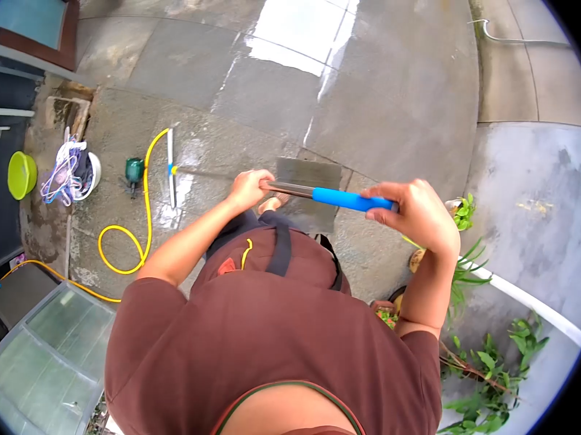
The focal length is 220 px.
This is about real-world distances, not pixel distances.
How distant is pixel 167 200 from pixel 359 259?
1.387m

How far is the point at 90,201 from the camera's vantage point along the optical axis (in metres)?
1.098

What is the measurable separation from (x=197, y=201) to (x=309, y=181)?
696mm

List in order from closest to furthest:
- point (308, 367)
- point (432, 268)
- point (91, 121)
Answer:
point (308, 367) < point (432, 268) < point (91, 121)

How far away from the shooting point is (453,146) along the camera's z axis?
1498 mm

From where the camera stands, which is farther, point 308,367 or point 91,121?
point 91,121

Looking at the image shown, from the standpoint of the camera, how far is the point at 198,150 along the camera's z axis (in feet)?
3.947

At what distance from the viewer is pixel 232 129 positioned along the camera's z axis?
121.0 cm

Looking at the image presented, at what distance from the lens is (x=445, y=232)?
228mm

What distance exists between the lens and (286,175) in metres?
1.354

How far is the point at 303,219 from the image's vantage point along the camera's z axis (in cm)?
143.4

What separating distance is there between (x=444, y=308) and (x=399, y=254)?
59.59 inches

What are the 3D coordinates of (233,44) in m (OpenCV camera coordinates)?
(-0.328, -1.077, 1.050)

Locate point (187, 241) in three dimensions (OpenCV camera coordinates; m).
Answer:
(-0.189, 0.047, 0.380)

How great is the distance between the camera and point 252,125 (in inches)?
48.26

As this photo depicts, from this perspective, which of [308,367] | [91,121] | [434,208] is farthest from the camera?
[91,121]

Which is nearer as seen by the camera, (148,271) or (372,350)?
(372,350)

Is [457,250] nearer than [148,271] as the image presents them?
Yes

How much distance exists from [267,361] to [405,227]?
226 mm

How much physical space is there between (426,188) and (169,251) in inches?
16.55

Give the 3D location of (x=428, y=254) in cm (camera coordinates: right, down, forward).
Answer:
(20.5, 5.7, 28.2)

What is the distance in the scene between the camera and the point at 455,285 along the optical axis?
4.117 feet

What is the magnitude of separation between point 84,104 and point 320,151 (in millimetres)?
1675
